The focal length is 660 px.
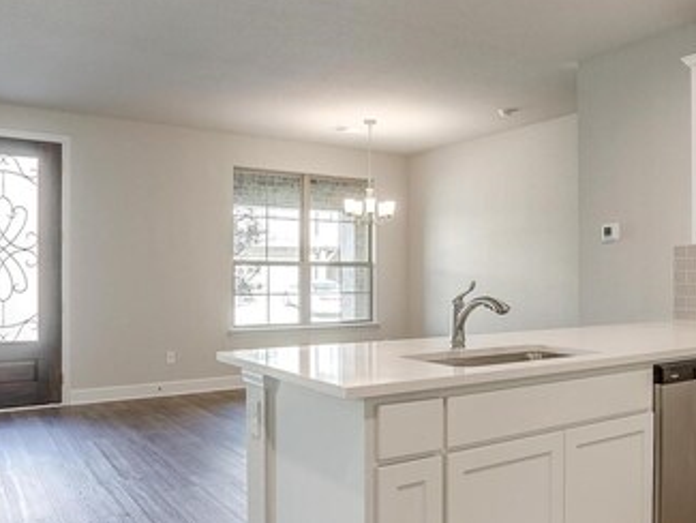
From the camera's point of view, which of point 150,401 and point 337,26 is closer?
point 337,26

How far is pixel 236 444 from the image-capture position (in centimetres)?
479

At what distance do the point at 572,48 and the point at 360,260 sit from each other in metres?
4.37

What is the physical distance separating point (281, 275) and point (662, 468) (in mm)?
5765

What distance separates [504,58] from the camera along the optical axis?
4.58m

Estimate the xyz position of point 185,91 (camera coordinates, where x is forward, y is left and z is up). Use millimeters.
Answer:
(5743, 1271, 1370)

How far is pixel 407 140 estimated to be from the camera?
7.49 m

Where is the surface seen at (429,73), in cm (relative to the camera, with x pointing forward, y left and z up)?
(503, -63, 141)

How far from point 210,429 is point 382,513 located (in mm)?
3851

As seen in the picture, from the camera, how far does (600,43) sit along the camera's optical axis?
4.13 metres

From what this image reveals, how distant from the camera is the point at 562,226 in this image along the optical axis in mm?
6226

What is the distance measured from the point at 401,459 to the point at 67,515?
248 cm

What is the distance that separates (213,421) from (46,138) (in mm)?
3004

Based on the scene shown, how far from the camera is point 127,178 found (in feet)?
22.5

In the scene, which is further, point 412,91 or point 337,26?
point 412,91

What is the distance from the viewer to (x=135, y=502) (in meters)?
3.68

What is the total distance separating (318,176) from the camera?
7.81m

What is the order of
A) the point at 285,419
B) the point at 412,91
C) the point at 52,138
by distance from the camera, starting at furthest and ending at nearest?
the point at 52,138 > the point at 412,91 > the point at 285,419

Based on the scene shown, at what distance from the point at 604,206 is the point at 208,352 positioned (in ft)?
14.8

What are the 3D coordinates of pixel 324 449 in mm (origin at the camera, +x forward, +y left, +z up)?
(1857, 57, -523)

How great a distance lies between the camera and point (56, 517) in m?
3.51

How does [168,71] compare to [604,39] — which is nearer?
[604,39]

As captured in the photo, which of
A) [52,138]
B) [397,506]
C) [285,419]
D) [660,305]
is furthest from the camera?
[52,138]
